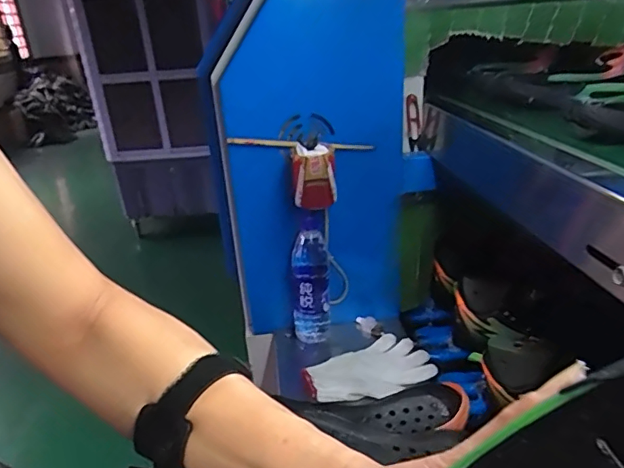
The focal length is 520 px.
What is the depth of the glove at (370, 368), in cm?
83.8
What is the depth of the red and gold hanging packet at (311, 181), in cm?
78.9
